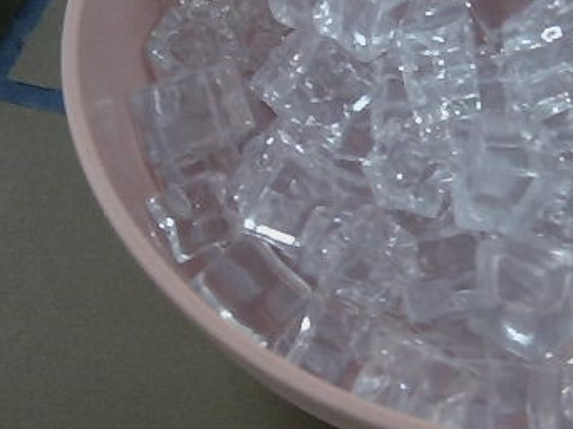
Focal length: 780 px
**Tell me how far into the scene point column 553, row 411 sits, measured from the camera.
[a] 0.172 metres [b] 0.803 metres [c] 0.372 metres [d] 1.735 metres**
a

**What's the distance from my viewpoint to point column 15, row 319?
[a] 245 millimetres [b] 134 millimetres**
a

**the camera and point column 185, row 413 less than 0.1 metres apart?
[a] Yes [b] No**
b

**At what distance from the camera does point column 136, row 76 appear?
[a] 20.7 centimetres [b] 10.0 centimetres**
a

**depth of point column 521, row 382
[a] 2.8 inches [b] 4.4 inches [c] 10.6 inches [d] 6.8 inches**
d

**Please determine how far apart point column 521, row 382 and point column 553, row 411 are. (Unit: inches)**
0.4 inches

